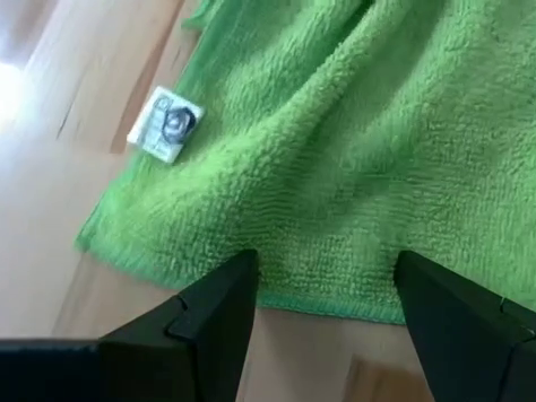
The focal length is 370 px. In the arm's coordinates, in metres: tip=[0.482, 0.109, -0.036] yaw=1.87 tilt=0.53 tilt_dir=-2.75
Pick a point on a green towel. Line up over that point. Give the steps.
Green towel: at (412, 148)
Where the gripper would land: (334, 271)
Error right in the picture: about 0.026 m
Error up in the picture: about 0.040 m
Picture right, in the arm's axes = (cos(yaw), sin(yaw)) = (cos(1.87), sin(1.87)) = (-0.295, 0.956)
Picture up, in the arm's axes = (-sin(yaw), cos(yaw)) = (-0.956, -0.295)
Move = error right * picture right + error up * picture up = 0.026 * (-0.295, 0.956) + 0.040 * (-0.956, -0.295) = (-0.046, 0.013) m
Goal = tip + move = (0.482, 0.109) + (-0.046, 0.013) = (0.436, 0.122) m
Distance to move = sqrt((-0.046)^2 + 0.013^2) = 0.048 m
Lined up to begin with (within 0.02 m)? 0.048 >= 0.02, so no
